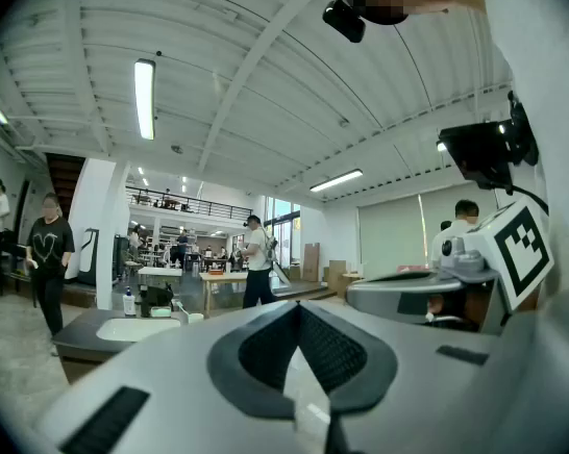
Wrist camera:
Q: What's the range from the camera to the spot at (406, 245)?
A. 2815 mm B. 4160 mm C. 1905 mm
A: A. 2815 mm
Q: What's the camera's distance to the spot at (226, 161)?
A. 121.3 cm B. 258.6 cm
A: B. 258.6 cm
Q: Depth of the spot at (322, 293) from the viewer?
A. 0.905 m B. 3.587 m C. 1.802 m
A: B. 3.587 m
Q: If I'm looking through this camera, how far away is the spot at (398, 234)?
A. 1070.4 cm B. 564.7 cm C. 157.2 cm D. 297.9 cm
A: D. 297.9 cm
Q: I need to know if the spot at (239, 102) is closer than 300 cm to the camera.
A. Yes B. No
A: A. Yes
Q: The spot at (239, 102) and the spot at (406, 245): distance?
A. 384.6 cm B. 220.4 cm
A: A. 384.6 cm
